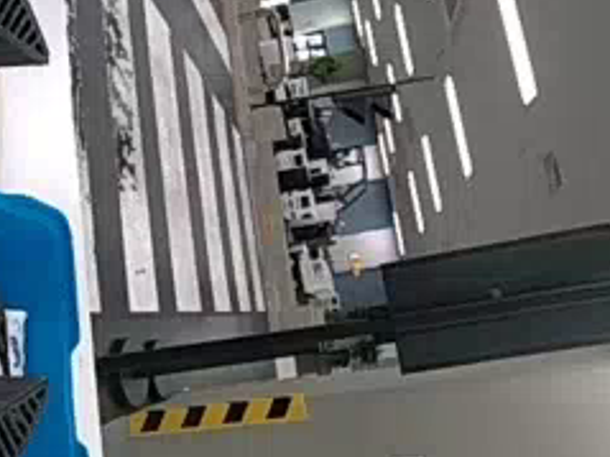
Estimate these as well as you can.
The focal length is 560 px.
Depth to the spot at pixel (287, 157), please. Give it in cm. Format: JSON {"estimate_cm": 842}
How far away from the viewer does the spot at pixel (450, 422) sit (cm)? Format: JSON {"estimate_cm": 231}
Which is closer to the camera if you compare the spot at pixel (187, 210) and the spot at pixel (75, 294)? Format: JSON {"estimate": "spot at pixel (75, 294)"}
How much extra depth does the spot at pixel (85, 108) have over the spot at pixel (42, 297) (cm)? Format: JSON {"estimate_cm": 203}
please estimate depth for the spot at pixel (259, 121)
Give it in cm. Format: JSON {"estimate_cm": 738}
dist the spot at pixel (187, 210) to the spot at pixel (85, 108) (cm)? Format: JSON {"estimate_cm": 156}
